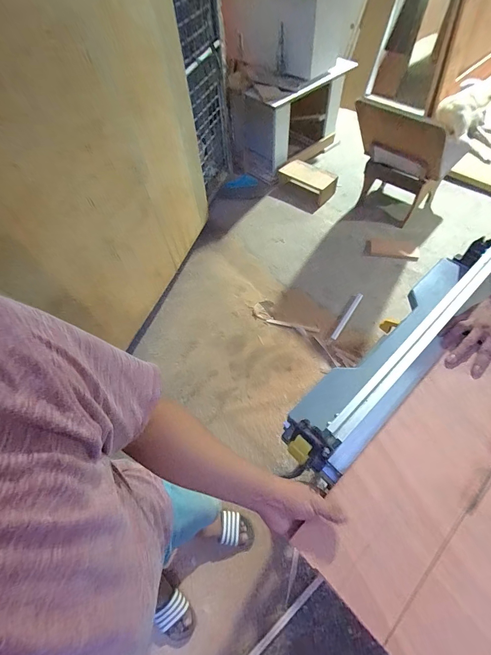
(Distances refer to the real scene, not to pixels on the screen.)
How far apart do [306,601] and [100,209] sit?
1.60m

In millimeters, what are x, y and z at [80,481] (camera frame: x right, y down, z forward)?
(-129, 120, 239)

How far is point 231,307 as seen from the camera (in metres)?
1.81

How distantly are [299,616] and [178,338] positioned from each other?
1289 mm

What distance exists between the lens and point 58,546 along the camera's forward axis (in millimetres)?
211

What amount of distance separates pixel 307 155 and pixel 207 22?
1106 millimetres

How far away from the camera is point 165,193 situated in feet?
5.00

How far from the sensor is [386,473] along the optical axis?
48.6 cm

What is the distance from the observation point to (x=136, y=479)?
537 mm

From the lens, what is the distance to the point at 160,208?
151.9 centimetres

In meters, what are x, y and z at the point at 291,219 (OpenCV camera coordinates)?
(0.293, -0.685, 1.945)

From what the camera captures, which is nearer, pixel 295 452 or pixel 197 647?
pixel 295 452

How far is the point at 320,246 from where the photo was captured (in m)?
1.80

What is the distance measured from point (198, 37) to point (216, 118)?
357mm

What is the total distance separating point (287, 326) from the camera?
66.59 inches

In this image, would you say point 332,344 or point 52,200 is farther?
point 332,344

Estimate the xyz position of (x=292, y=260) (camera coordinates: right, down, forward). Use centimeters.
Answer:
(30.5, -43.6, 198.3)

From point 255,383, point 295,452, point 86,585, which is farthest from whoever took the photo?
point 255,383

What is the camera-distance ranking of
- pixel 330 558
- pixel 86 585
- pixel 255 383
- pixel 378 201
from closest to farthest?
pixel 86 585, pixel 330 558, pixel 255 383, pixel 378 201

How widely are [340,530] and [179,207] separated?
5.256 ft

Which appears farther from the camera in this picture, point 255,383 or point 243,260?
point 243,260

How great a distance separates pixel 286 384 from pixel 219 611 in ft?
2.95

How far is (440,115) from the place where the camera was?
216.5cm
